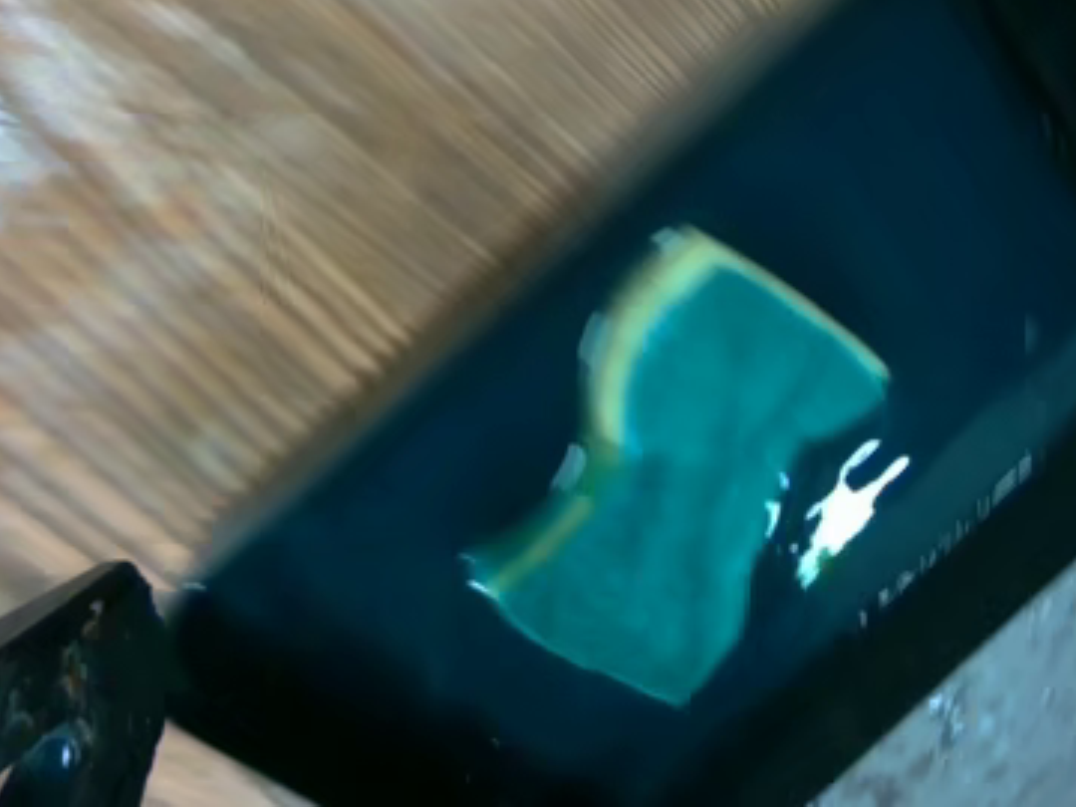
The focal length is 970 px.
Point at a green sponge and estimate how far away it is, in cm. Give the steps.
Pixel: (733, 378)
Edge pixels: (558, 652), (783, 285)
Span in pixels = sqrt((783 - 558)^2 + (652 - 285)^2) = 430 px
True span: about 11.1 cm
Depth = focal length * true span / span in pixels = 970 * 11.1 / 430 = 25.0 cm
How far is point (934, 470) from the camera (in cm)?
30.3
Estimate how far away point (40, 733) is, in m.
0.08
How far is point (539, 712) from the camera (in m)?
0.29
